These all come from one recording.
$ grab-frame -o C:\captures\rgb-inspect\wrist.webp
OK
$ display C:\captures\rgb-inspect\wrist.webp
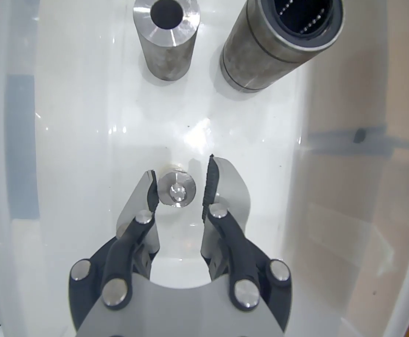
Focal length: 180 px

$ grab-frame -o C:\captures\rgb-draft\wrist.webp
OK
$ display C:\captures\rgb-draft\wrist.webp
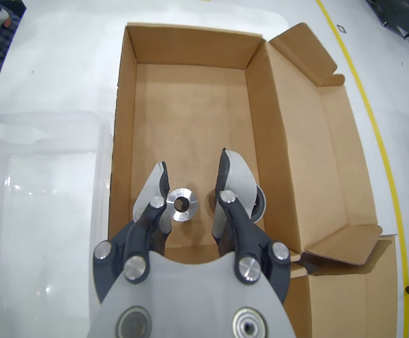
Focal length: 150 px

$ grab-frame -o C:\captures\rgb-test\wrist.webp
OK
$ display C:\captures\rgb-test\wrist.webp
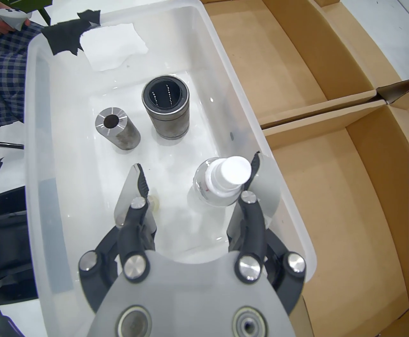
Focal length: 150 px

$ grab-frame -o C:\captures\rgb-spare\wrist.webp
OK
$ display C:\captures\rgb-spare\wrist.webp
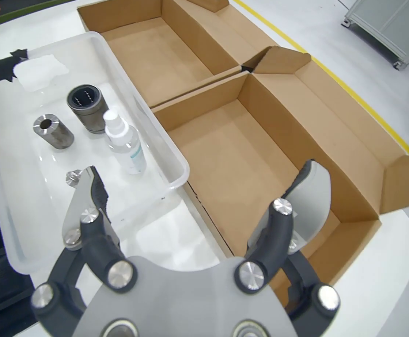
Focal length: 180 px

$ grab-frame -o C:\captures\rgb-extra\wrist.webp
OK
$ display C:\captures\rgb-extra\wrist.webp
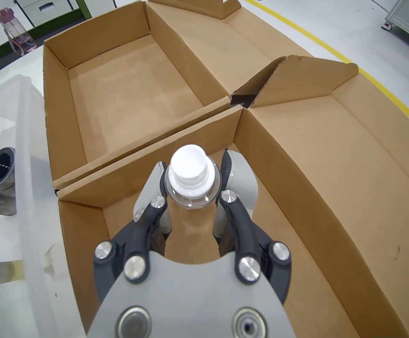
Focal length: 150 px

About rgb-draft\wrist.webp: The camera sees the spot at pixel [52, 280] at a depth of 188 mm.
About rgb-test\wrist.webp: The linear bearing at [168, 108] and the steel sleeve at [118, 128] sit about 63 mm from each other.
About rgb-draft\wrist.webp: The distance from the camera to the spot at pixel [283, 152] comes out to 200 mm.
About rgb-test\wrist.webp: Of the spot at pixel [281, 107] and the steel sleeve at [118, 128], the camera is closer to the steel sleeve at [118, 128].
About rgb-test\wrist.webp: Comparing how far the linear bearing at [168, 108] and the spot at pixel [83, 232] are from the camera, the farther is the spot at pixel [83, 232].
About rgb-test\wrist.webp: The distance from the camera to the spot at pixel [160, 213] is 203 mm.
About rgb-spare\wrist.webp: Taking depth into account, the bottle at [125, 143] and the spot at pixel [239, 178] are 200 mm apart.
